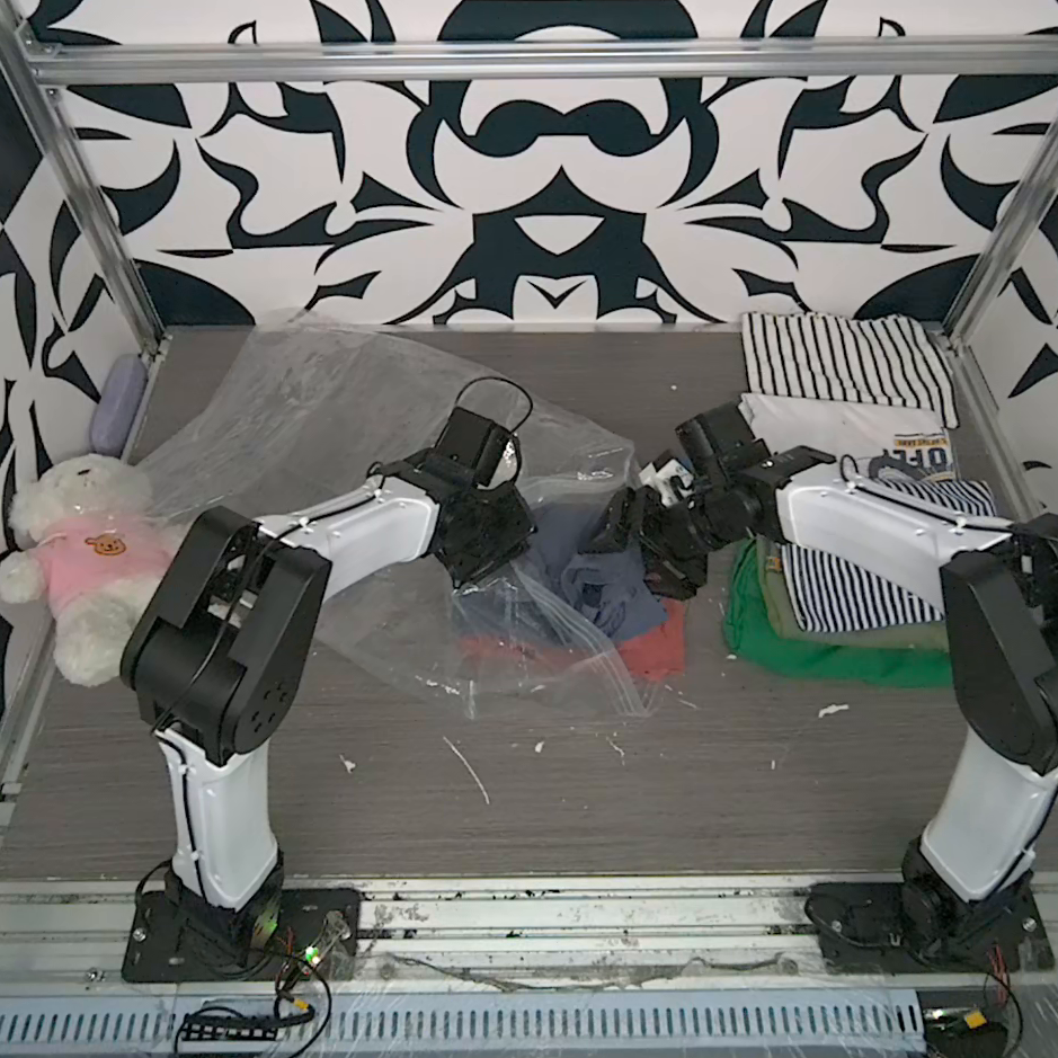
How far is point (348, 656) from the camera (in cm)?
85.6
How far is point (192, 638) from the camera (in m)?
0.52
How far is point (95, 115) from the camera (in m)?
1.00
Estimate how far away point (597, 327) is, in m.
1.28
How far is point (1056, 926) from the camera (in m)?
0.77
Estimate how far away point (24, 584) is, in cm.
85.2
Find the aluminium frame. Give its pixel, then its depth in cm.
(949, 988), 73.5 cm
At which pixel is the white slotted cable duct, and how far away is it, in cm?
(340, 1021), 71.4 cm
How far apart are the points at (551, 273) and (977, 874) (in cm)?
83.4
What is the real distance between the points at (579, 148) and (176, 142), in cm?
49.2
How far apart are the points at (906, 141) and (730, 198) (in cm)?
21.6
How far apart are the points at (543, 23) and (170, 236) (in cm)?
56.4
